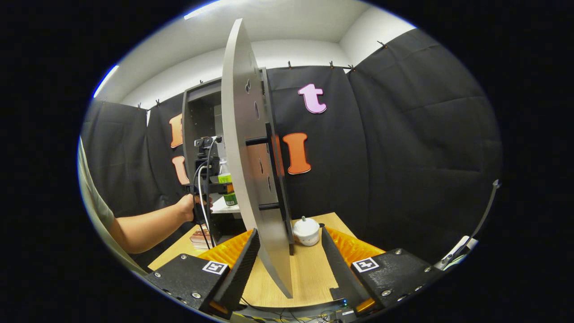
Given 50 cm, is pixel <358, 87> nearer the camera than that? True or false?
False

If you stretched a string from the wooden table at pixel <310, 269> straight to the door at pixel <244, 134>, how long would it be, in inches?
23.5

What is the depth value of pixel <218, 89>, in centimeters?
48.9

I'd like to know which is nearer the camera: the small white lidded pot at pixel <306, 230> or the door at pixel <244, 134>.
door

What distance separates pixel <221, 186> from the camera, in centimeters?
34.2

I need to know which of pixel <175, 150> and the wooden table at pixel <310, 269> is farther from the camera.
pixel <175, 150>

